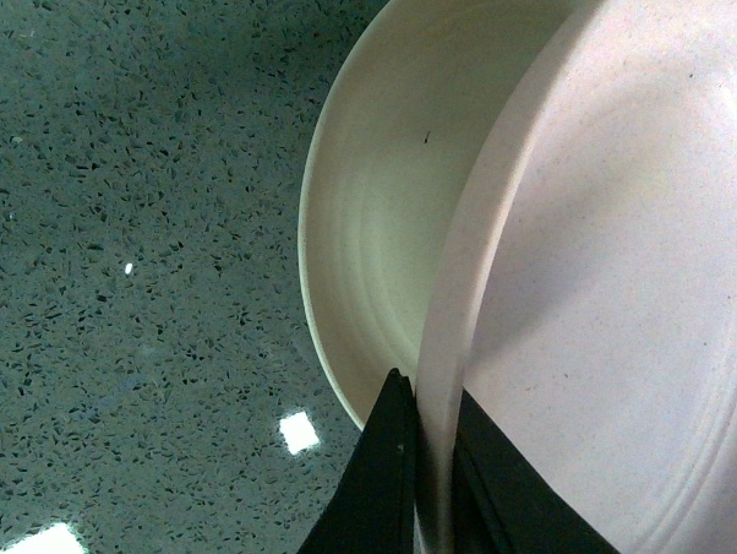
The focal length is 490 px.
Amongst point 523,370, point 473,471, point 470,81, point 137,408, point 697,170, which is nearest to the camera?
point 473,471

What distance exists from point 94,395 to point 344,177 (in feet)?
0.362

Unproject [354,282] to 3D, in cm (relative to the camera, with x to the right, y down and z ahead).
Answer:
(-0.5, 0.2, 18.0)

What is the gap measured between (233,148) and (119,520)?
0.134m

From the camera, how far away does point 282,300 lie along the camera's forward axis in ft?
0.585

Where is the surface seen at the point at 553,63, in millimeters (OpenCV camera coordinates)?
(28, -33, 75)

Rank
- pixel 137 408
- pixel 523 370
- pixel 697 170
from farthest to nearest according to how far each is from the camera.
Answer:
pixel 137 408
pixel 697 170
pixel 523 370

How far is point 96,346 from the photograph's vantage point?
0.158 metres

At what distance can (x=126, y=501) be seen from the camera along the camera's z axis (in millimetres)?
166

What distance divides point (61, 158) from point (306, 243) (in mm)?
80

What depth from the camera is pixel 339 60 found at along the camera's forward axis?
176mm

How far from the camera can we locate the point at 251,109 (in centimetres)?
16.7

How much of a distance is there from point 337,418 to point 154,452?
66 mm

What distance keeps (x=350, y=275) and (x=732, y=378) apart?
0.144m

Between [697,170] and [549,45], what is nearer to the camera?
[549,45]

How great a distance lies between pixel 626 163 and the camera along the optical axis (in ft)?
0.419

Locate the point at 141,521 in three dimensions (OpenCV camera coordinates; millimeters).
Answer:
(-80, 86, 169)

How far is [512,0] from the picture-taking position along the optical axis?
17.8 cm

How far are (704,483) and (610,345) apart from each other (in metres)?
0.081

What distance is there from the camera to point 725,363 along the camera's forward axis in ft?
0.569

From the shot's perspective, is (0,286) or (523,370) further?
(0,286)

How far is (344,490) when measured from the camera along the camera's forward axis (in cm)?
6.7

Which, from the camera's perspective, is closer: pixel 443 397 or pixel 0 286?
pixel 443 397
